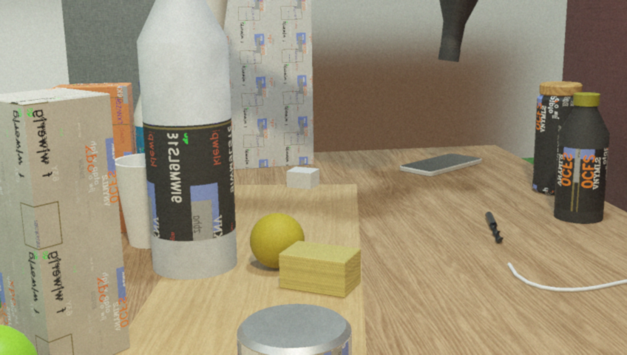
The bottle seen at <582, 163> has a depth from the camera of 87.3 centimetres.
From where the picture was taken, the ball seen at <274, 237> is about 72.7 centimetres away.
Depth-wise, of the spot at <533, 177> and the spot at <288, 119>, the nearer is the spot at <533, 177>.
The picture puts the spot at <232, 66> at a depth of 117.1 centimetres.
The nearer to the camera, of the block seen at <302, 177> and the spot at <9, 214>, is the spot at <9, 214>.
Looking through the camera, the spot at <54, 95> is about 53.4 centimetres away.
